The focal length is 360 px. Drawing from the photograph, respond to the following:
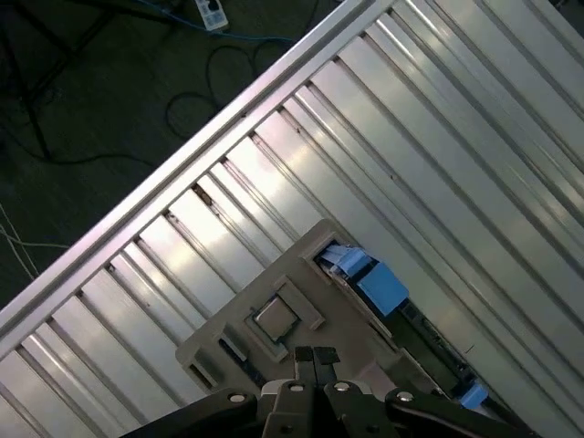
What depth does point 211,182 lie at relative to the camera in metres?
0.372

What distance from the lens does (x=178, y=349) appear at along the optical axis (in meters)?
0.359

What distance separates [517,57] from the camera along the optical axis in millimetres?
385

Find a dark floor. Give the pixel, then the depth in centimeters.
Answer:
(83, 101), 119.4 centimeters

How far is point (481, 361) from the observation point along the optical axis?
37.5 cm

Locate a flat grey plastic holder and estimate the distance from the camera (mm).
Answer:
(306, 260), 330 mm

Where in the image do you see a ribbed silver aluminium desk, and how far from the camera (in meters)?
(429,128), 0.381 meters

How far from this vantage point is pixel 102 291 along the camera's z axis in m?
0.366

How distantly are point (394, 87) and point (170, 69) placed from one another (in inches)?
41.01

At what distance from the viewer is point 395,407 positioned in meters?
0.106

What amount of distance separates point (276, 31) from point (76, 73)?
68.8cm

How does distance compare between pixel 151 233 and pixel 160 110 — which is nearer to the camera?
pixel 151 233

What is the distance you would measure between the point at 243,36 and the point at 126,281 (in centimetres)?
110.1

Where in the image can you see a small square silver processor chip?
(275,319)

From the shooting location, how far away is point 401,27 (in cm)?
38.7

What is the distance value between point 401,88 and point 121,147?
1068 mm

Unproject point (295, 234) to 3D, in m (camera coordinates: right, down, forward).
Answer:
(0.005, 0.010, 0.372)

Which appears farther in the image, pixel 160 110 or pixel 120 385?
pixel 160 110

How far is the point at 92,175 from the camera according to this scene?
1193 mm

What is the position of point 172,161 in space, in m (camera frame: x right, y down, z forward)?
(-0.122, -0.065, 0.371)
